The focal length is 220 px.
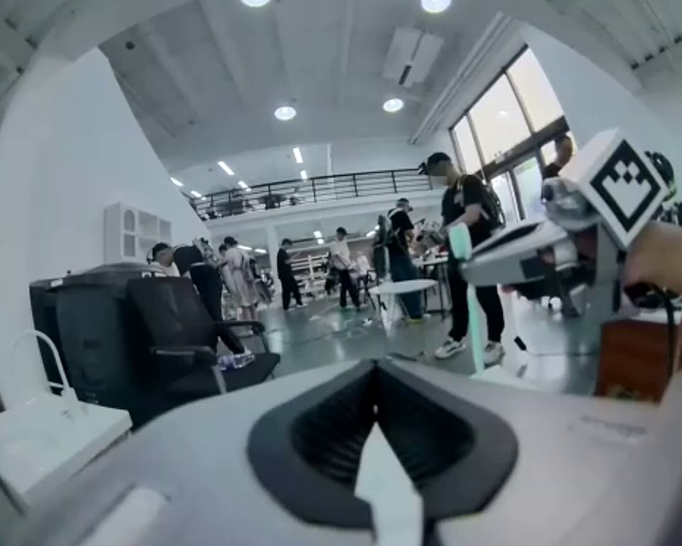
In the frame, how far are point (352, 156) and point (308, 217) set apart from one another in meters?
2.486

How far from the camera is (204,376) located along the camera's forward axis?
0.991m

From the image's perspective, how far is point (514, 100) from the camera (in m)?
2.894

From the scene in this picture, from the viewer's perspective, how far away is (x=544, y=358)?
1.219 meters

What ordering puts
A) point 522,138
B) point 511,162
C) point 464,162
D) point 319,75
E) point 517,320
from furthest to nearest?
point 464,162 > point 319,75 > point 511,162 > point 522,138 > point 517,320

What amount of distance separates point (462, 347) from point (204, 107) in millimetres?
7445

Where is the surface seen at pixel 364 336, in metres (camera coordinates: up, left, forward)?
(-0.769, -0.273, 2.607)

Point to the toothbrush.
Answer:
(477, 329)

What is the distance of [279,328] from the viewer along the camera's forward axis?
3.654m

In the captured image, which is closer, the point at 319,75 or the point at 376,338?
the point at 376,338

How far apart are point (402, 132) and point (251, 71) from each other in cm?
455.0

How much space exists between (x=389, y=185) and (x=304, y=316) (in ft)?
15.024

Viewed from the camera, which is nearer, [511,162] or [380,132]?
[511,162]

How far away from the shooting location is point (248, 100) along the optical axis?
15.393 feet

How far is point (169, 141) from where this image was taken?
5.162 meters

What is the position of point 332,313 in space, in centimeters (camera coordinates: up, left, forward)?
(-75.4, 16.7, 412.2)

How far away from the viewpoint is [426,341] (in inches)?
82.91

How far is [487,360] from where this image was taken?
138.9cm
